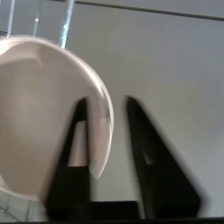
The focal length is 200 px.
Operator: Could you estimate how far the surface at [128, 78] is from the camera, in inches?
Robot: The surface at [128, 78] sits about 10.5 inches away.
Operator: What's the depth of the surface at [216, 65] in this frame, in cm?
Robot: I'd say 23.1 centimetres.
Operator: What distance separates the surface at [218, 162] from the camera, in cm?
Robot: The depth is 24.8 centimetres.
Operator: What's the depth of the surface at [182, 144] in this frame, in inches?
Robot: I'd estimate 10.2 inches.
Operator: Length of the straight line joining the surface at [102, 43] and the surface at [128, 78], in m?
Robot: 0.058 metres or so.
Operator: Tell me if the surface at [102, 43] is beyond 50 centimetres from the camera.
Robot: Nope
